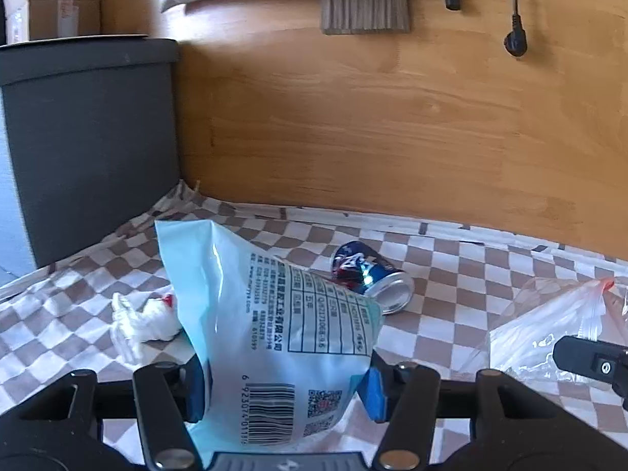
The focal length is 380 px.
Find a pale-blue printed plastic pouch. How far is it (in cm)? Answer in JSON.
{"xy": [283, 342], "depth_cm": 12.3}
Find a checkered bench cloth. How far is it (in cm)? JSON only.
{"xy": [46, 324], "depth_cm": 39.4}
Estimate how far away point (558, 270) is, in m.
0.464
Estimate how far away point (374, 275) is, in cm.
38.4
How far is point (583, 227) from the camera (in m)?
0.452
